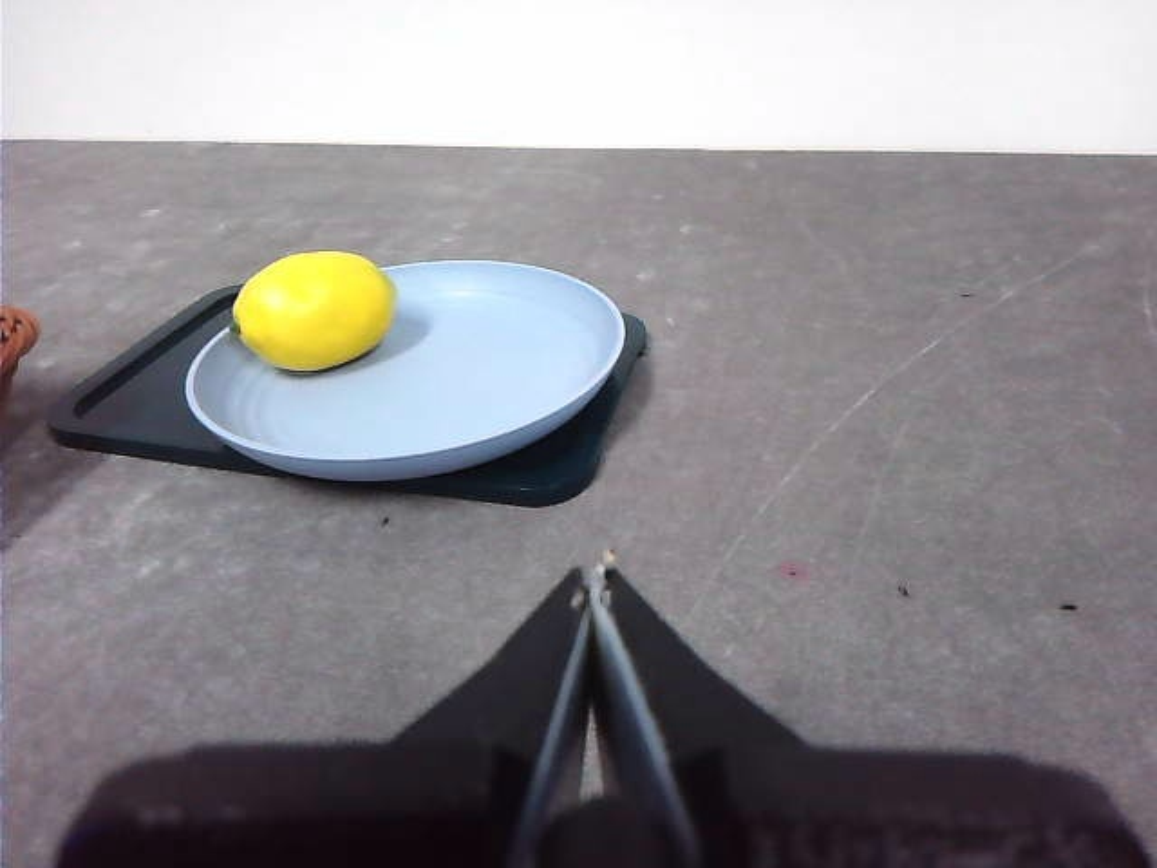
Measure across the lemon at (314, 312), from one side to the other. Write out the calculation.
Physical size ≈ 5.8 cm
Opposite edges: (314, 252), (314, 371)
Size in the image = 371 - 252 = 119 px
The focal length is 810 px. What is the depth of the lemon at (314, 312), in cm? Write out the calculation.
Depth = focal length · physical size / size in the image = 810 · 5.8 / 119 = 39.5 cm
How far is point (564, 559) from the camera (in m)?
0.304
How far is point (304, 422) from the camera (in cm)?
37.3
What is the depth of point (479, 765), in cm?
5.6
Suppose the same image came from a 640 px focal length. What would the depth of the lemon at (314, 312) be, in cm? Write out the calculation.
Depth = focal length · physical size / size in the image = 640 · 5.8 / 119 = 31.2 cm
